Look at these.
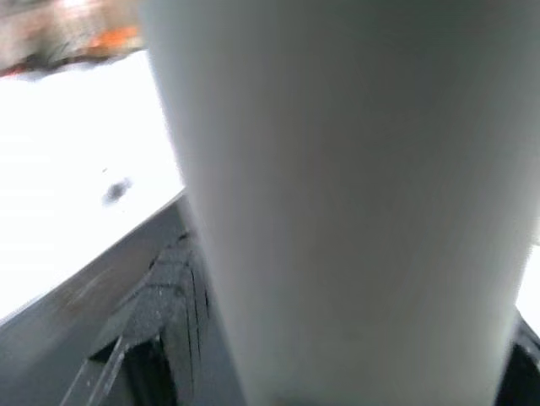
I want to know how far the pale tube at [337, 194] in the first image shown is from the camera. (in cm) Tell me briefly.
Estimated at 4.3 cm.
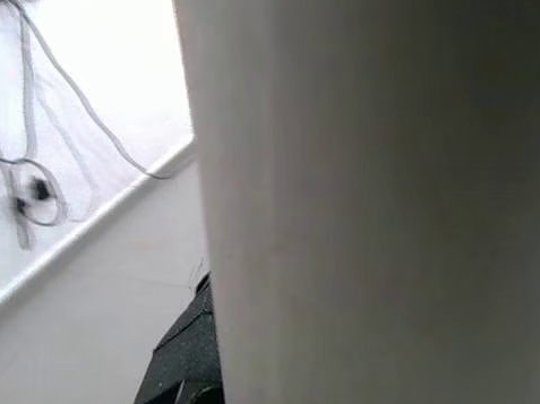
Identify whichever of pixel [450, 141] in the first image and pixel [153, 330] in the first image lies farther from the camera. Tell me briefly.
Looks like pixel [153, 330] in the first image.
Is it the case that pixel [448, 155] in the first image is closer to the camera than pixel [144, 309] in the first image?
yep
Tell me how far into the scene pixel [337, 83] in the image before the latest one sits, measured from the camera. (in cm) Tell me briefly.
Looks like 3.8 cm.
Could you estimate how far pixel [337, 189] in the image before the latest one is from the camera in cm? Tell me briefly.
I'd estimate 4.3 cm.
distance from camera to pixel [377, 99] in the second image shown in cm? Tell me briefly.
It's about 4.0 cm away.
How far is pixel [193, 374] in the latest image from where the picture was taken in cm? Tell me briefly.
Roughly 6.7 cm.
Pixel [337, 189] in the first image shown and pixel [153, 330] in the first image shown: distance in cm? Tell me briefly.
4.3 cm or so.
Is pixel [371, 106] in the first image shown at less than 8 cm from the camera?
yep
